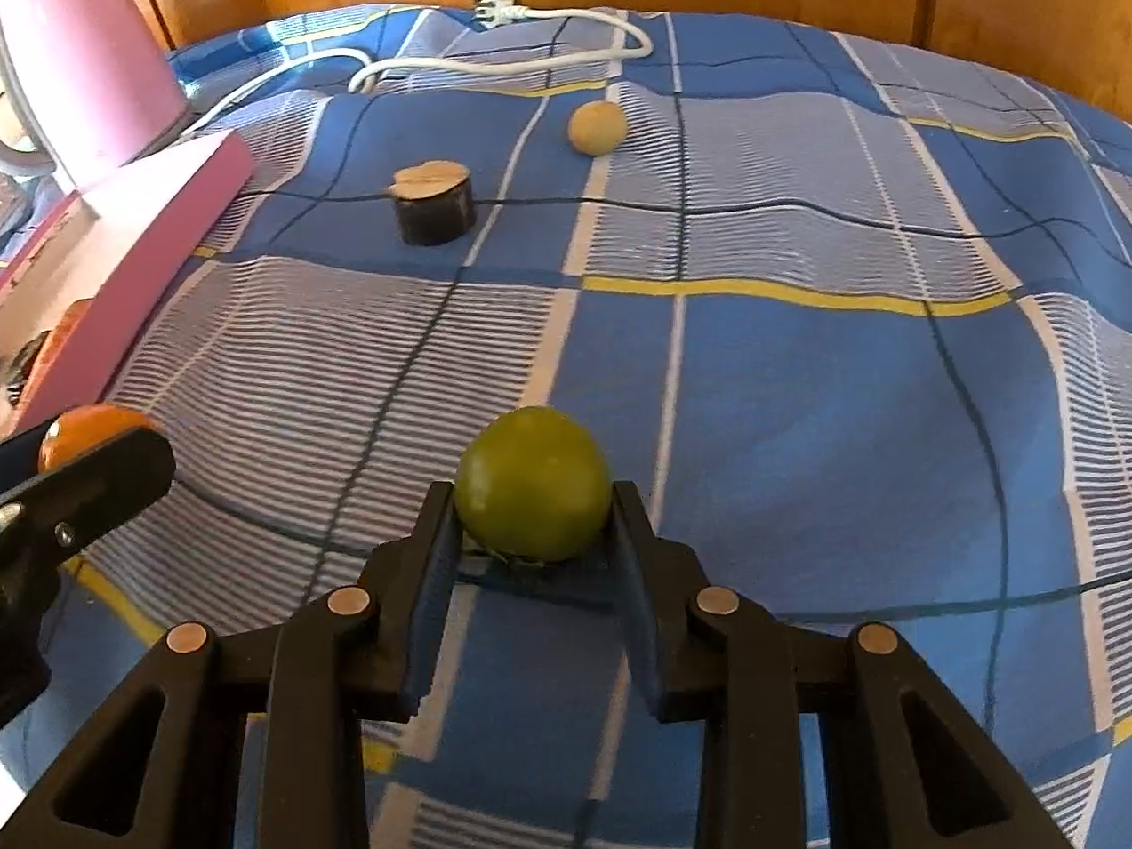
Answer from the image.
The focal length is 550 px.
**Judging by the image, how wide do you think the green fruit at <534, 477> is, in centimeters? Roughly is fine. Don't use digits.**
Three centimetres

**Estimate depth: the small tan ball at <598, 124>. [centimeters] Roughly is fine. Don't use digits.**
Twenty-three centimetres

**What's the distance from my viewpoint to the green fruit at <534, 477>, in centimeters? Roughly is fine. Don't use digits.**
Ten centimetres

